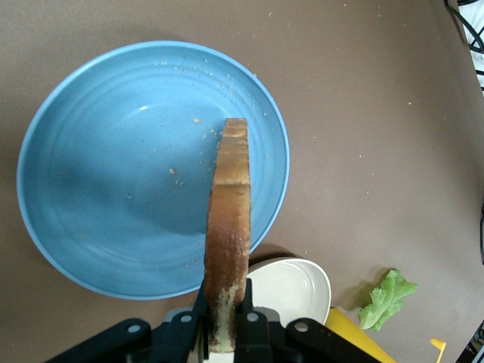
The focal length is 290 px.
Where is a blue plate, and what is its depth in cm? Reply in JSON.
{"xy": [90, 189], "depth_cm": 20.7}
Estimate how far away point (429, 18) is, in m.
0.337
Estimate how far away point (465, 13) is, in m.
0.366
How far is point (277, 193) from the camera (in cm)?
27.7
